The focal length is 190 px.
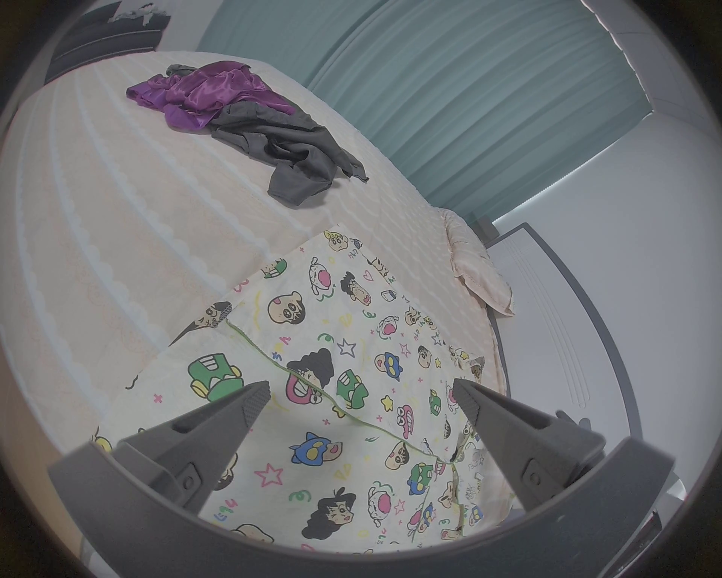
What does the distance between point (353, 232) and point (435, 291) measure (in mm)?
283

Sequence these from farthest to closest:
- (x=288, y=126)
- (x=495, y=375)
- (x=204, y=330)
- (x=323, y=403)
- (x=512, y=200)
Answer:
(x=512, y=200) → (x=495, y=375) → (x=288, y=126) → (x=323, y=403) → (x=204, y=330)

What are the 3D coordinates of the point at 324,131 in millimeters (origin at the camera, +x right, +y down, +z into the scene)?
(-68, -294, 300)

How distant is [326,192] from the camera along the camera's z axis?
38.5 centimetres

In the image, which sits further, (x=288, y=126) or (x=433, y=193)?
(x=433, y=193)

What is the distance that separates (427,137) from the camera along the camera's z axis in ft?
3.609

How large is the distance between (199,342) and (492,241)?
1.551m

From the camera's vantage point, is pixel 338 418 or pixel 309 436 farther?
pixel 338 418

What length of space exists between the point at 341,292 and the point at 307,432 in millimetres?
183

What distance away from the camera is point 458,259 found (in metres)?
0.732

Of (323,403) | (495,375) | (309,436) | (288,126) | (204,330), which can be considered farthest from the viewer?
(495,375)

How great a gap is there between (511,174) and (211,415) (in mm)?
1817

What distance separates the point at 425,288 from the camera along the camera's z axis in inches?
18.91

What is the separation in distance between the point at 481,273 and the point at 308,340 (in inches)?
31.27

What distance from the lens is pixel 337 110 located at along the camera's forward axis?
1086 millimetres

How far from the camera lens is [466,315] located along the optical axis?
0.619 m

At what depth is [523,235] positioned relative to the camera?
979 mm

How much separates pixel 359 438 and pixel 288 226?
29.7 cm

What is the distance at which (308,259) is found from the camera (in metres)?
0.266

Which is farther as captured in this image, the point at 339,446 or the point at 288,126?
the point at 288,126

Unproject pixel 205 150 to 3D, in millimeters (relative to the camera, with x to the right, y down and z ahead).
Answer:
(-253, -225, 219)

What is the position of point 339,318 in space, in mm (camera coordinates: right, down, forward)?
(-28, 39, 256)

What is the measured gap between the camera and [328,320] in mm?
242
